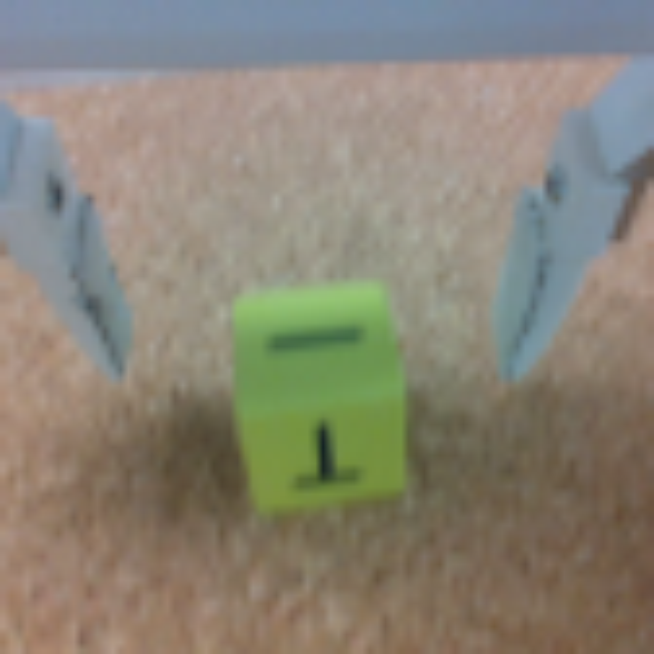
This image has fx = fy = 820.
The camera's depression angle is 46°.
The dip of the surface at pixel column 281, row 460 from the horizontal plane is 87°.
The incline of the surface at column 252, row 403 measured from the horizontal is 9°.
